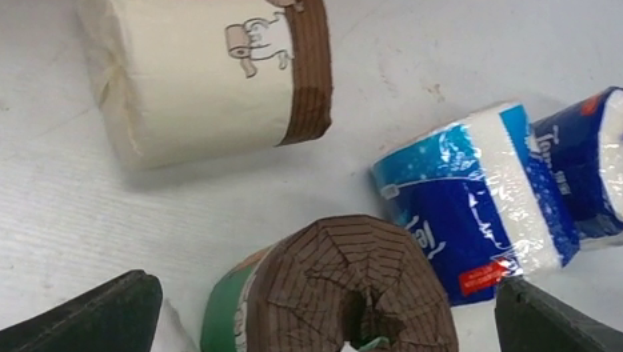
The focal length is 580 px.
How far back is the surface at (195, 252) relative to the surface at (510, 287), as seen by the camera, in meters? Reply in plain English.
That's about 0.236 m.
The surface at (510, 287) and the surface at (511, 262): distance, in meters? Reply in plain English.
About 0.221 m, straight-line.
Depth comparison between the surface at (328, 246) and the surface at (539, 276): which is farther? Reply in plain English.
I think the surface at (539, 276).
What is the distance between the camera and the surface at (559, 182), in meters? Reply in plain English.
Approximately 0.392 m.
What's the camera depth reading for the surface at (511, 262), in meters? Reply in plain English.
0.338 m from the camera.
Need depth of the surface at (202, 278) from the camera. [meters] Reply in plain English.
Looks like 0.365 m.
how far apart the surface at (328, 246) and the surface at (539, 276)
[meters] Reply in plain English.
Around 0.149 m, point to point.
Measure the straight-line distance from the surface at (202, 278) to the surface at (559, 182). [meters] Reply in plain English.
0.250 m
